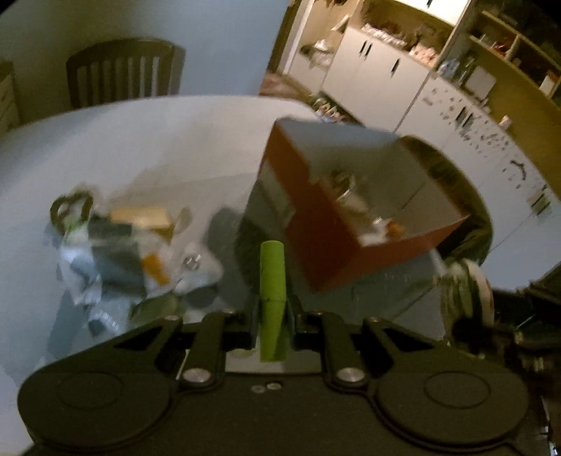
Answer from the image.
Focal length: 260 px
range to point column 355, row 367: 62 millimeters.
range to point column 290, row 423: 44 millimeters.
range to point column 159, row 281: 219 millimeters.
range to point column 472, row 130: 1234 millimeters.
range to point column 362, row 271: 300 millimeters.
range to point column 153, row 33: 674 millimeters.
